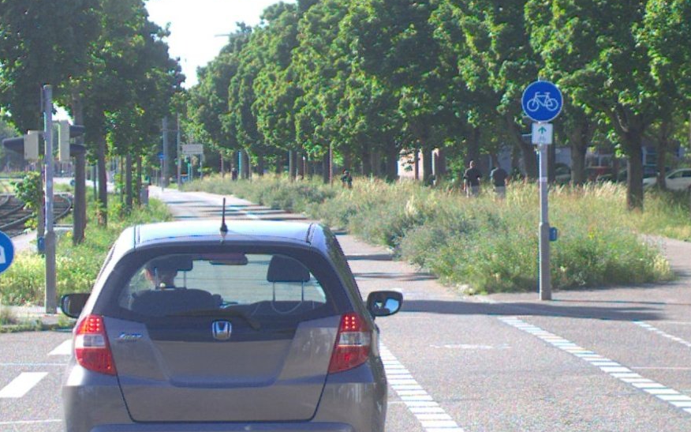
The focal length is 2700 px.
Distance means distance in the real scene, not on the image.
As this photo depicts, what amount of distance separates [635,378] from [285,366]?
40.2ft

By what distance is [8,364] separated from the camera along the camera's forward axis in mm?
27554

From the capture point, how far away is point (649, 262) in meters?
42.2

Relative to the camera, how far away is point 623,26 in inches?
2667

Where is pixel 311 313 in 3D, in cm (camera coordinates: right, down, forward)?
(-19, 52, 1455)

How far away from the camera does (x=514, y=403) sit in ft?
71.5

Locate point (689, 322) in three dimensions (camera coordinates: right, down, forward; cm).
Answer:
(448, 138, 3520)

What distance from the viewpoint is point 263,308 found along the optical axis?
42.9 ft

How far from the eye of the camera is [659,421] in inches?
795

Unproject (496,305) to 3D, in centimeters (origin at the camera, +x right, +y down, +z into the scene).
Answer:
(220, 128, 3926)

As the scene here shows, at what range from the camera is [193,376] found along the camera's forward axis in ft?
43.1

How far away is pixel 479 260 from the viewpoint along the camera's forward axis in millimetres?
44146

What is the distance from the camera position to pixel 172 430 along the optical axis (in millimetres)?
13046

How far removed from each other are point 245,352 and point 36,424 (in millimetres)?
7668
